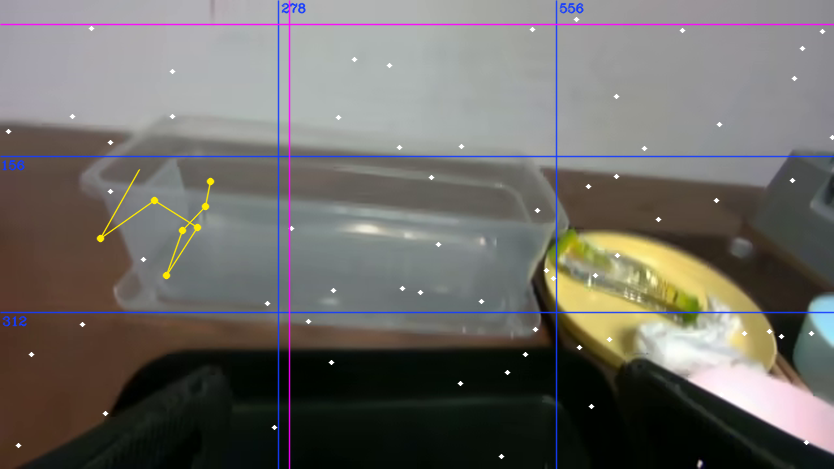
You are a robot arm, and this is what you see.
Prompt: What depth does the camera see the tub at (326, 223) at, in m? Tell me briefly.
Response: The camera is 0.272 m from the tub at (326, 223).

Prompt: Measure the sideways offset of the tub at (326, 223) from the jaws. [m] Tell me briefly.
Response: About 0.060 m left, I think.

